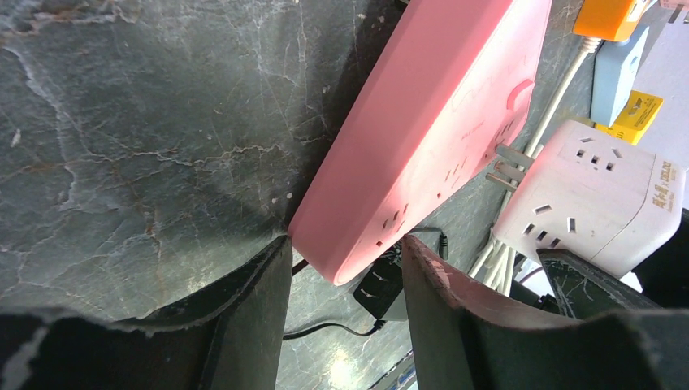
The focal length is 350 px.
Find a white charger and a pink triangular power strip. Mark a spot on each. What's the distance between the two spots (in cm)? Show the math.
White charger: pixel (594, 205), depth ≈ 15.0 cm
Pink triangular power strip: pixel (441, 107), depth ≈ 11.0 cm
Offset across the image ≈ 8.3 cm
Depth offset = 15.0 - 11.0 = 4.0 cm
Total distance = √(offset across the image² + depth offset²) = √(8.3² + 4.0²) = 9.2 cm
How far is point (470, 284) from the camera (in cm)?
9.0
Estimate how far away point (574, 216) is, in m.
0.157
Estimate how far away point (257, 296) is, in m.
0.089
